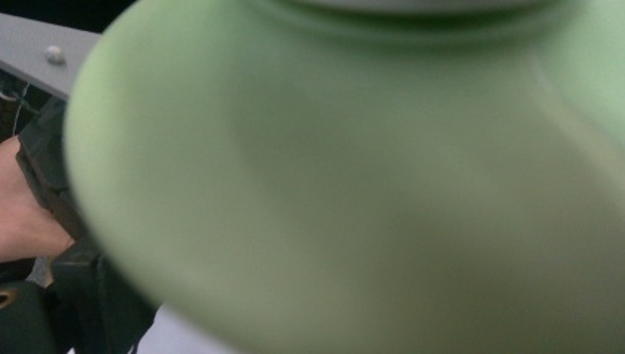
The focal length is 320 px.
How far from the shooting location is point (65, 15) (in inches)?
5.21

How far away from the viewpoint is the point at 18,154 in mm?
151

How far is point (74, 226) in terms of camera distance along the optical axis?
0.513 ft

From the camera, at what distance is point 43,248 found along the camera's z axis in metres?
0.175

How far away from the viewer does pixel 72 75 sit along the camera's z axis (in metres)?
0.120

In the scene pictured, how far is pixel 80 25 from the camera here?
13.5 centimetres

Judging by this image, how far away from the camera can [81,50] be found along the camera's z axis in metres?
0.126

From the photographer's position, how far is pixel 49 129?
141 mm
